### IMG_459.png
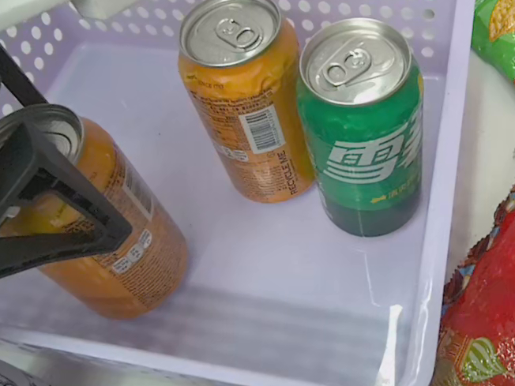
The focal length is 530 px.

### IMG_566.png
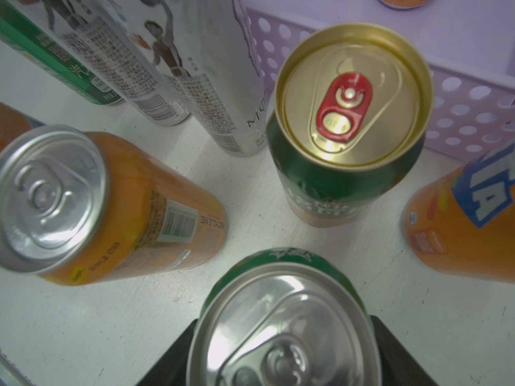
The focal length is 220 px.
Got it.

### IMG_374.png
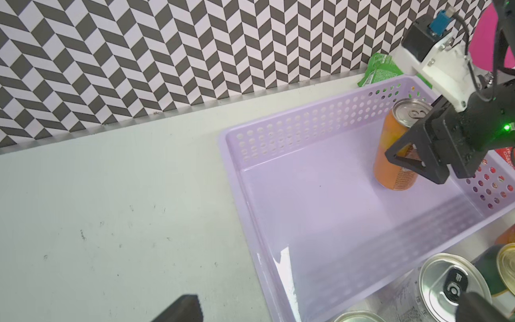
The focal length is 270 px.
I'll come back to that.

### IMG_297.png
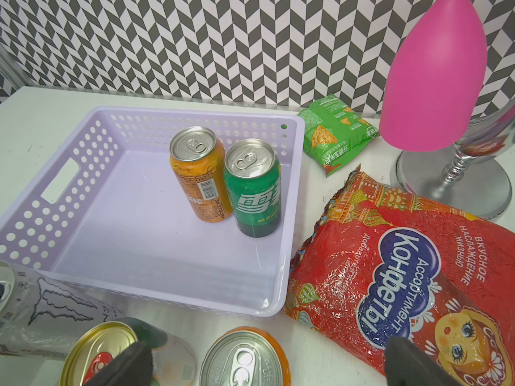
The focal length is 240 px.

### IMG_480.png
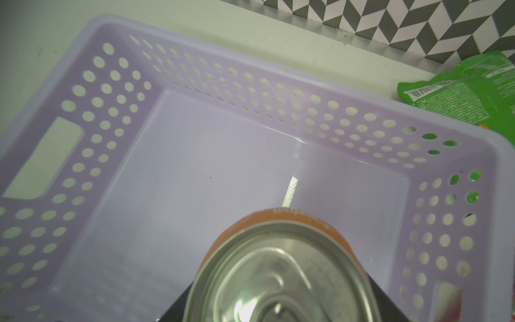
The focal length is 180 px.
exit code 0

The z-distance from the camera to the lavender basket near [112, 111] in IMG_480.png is 19.5 cm.
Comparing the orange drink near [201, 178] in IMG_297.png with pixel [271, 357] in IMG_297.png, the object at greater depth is the orange drink near [201, 178] in IMG_297.png.
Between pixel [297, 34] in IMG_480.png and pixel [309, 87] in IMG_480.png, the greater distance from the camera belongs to pixel [297, 34] in IMG_480.png.
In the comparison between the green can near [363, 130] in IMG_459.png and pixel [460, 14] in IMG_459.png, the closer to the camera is the green can near [363, 130] in IMG_459.png.
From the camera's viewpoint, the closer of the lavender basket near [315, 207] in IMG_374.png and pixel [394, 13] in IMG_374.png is the lavender basket near [315, 207] in IMG_374.png.
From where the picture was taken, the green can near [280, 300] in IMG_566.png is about 6.6 cm away.
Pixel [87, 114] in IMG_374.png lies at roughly 53.2 cm from the camera.
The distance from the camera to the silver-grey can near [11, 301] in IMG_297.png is 16.1 cm.
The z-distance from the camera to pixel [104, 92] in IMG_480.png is 18.3 cm.
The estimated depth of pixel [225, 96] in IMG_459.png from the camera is 27.7 cm.
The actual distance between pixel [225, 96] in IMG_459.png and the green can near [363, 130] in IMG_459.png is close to 7.4 cm.
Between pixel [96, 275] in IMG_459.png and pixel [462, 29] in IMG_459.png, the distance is 24.0 cm.
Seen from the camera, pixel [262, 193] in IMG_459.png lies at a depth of 34.7 cm.
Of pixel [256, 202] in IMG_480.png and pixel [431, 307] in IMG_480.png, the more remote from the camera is pixel [256, 202] in IMG_480.png.
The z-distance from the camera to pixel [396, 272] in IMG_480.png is 17.1 cm.
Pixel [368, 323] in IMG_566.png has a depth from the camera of 6.3 cm.
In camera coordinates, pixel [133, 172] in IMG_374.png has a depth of 47.1 cm.
